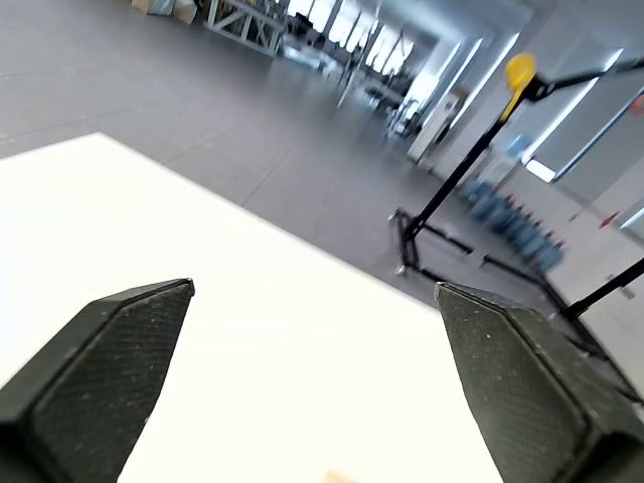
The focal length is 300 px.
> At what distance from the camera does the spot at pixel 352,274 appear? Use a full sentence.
Looking through the camera, the spot at pixel 352,274 is about 0.464 m away.
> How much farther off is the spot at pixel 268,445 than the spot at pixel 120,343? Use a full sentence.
The additional distance from the camera to the spot at pixel 268,445, beyond the spot at pixel 120,343, is 0.173 m.
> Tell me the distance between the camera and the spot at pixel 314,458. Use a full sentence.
The camera sees the spot at pixel 314,458 at a depth of 0.248 m.
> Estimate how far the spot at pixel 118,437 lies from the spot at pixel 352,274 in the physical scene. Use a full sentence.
distance from the spot at pixel 352,274 to the spot at pixel 118,437 is roughly 0.409 m
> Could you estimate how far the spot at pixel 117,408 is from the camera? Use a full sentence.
In this image, the depth of the spot at pixel 117,408 is roughly 0.066 m.
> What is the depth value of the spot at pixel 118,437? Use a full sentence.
The spot at pixel 118,437 is at a depth of 0.066 m.
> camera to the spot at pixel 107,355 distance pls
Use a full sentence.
The range from the camera to the spot at pixel 107,355 is 0.062 m.
